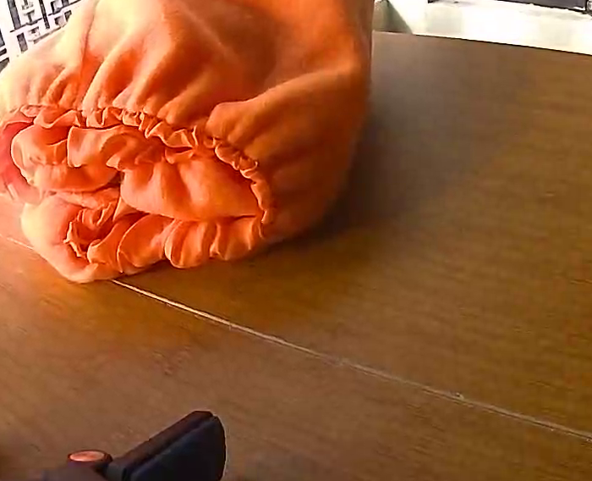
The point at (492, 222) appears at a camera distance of 23.0 cm.
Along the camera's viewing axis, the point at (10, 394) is 20.4 cm out.
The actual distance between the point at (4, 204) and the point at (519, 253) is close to 26.4 cm.
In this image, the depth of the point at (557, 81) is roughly 32.5 cm.
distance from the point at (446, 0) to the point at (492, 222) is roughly 147.7 cm
